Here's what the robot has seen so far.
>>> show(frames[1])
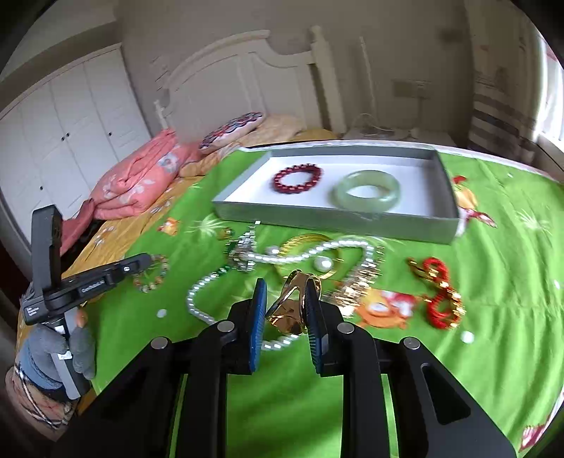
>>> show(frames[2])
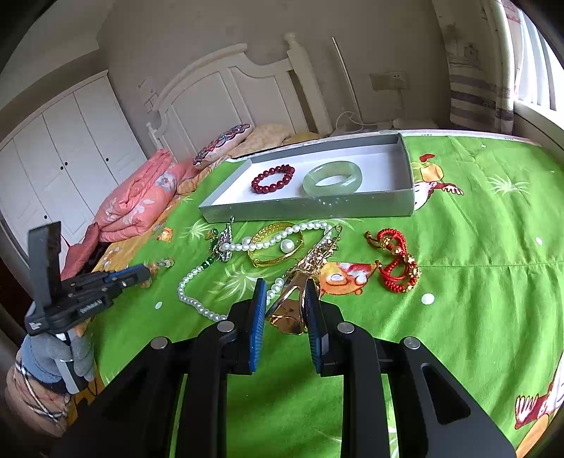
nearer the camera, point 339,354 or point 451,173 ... Point 339,354.
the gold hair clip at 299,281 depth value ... 128 millimeters.
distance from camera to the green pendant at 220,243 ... 252 millimeters.
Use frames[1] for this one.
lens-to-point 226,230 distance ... 270 millimeters.
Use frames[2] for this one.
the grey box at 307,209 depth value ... 236 millimeters.
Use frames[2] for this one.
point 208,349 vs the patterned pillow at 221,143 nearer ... Point 208,349.
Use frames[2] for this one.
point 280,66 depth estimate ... 862 millimeters.
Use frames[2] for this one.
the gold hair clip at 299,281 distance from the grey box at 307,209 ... 122 millimeters.
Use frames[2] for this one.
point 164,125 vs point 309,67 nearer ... Point 309,67.
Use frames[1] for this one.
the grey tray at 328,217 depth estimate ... 212 millimeters.
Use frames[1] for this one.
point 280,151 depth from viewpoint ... 377 millimeters.
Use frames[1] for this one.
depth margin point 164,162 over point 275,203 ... 716 millimeters.
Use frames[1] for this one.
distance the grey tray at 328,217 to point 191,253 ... 171 millimeters.
